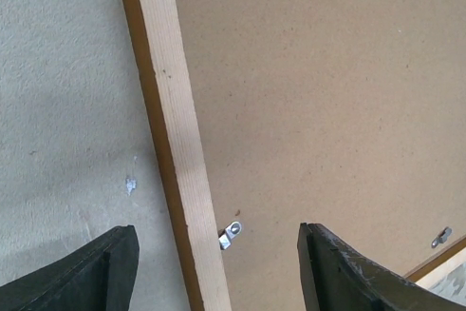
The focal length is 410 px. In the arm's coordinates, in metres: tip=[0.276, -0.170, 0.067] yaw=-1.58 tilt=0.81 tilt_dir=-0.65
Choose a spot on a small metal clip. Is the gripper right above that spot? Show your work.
Small metal clip: at (233, 230)
Spot straight below the gripper: (168, 200)
Error right in the image ~ 0.035 m
Error up in the image ~ -0.022 m
Image right, in the arm's axes = (cos(yaw), sin(yaw)) = (cos(-1.58), sin(-1.58)) = (-0.009, -1.000)
Image up, in the arm's axes = (-sin(yaw), cos(yaw)) = (1.000, -0.009)
Move = error right * image right + error up * image up = 0.035 * (-0.009, -1.000) + (-0.022) * (1.000, -0.009) = (-0.022, -0.035) m
New position = tip + move = (0.276, -0.170) + (-0.022, -0.035) = (0.254, -0.205) m
Distance to move = sqrt((-0.022)**2 + (-0.035)**2) = 0.041 m
Lined up (within 0.02 m)? 0.041 >= 0.02, so no
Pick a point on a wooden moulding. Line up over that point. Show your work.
Wooden moulding: at (205, 283)
Spot straight below the gripper: (168, 200)
Error right in the image ~ 0.016 m
Error up in the image ~ -0.044 m
Image right, in the arm's axes = (cos(yaw), sin(yaw)) = (cos(-1.58), sin(-1.58)) = (-0.009, -1.000)
Image up, in the arm's axes = (-sin(yaw), cos(yaw)) = (1.000, -0.009)
Move = error right * image right + error up * image up = 0.016 * (-0.009, -1.000) + (-0.044) * (1.000, -0.009) = (-0.044, -0.016) m
New position = tip + move = (0.276, -0.170) + (-0.044, -0.016) = (0.232, -0.186) m
Distance to move = sqrt((-0.044)**2 + (-0.016)**2) = 0.047 m
Lined up to begin with (within 0.02 m)? 0.047 >= 0.02, so no
